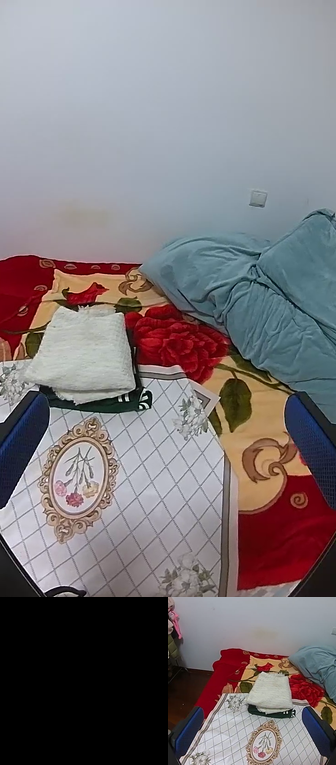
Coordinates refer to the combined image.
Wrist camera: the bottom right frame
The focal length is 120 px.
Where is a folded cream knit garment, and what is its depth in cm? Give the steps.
Location: (272, 691)
Endpoints: (248, 695), (290, 689)
Apparent span = √((290 - 248)² + (695 - 689)²) = 42 px
Real span ≈ 28.9 cm
Distance = focal length · real span / apparent span = 120 · 28.9 / 42 = 82.6 cm
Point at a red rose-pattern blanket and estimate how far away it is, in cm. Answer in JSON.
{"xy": [306, 689], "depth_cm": 104.1}
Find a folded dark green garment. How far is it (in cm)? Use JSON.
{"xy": [274, 715], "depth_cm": 83.0}
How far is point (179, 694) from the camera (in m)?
1.52
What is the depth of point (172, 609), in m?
1.23
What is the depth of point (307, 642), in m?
1.29
